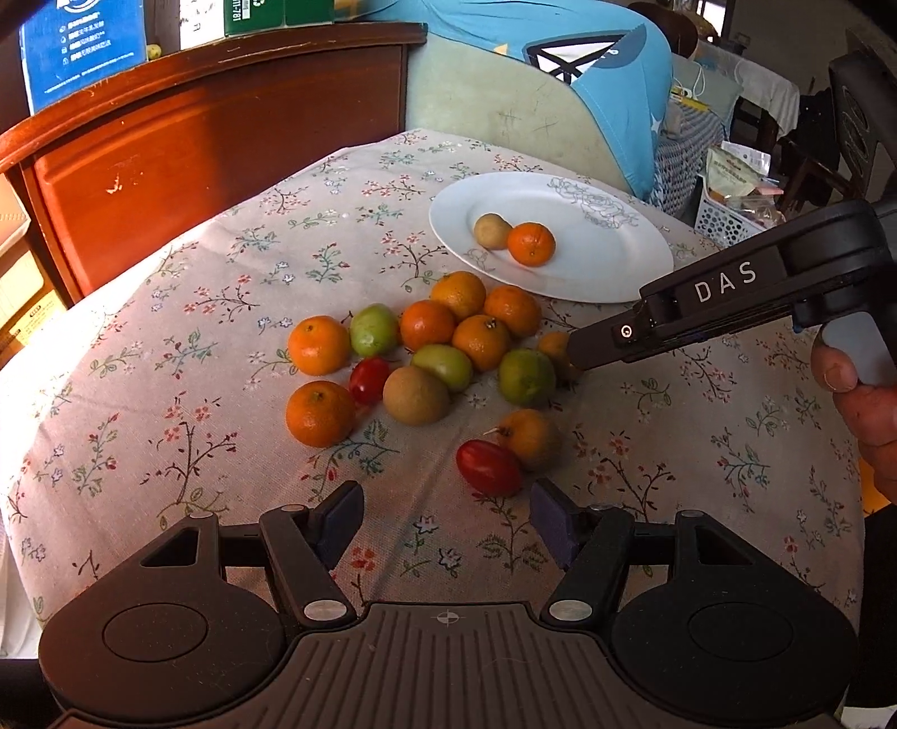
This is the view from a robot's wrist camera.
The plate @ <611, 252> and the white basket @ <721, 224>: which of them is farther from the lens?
white basket
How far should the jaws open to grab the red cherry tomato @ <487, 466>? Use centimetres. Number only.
2.1
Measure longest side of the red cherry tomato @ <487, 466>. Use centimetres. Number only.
3.1
